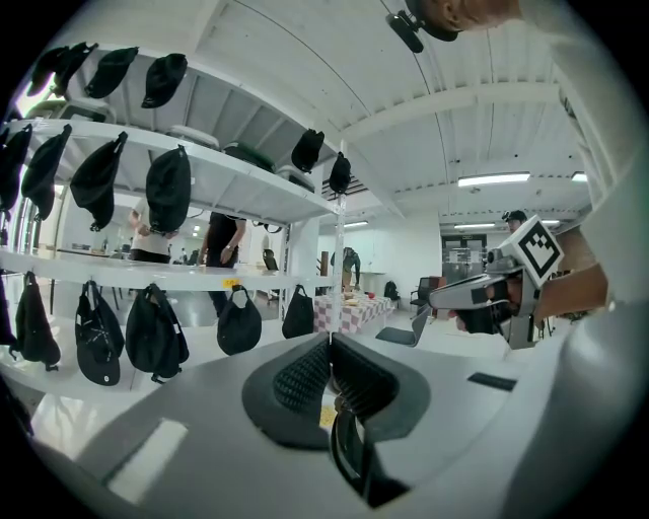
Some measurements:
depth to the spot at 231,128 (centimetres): 67.5
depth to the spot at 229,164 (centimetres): 44.6
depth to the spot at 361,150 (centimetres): 213.2
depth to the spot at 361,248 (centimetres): 489.0
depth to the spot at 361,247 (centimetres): 489.6
